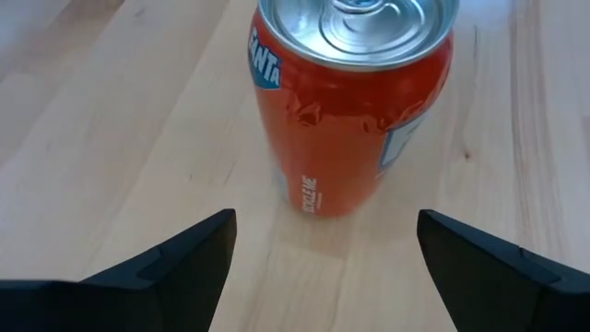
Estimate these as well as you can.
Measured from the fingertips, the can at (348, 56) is 5.7 centimetres away.
